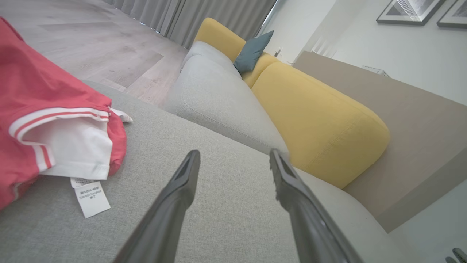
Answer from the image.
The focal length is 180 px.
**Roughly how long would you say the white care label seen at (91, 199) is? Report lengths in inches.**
1.4 in.

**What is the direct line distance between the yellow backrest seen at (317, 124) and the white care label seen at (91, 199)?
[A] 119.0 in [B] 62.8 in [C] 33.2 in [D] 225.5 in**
C

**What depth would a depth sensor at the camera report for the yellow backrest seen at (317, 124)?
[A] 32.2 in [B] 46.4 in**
A

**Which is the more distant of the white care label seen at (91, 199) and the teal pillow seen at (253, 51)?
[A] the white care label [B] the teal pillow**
B

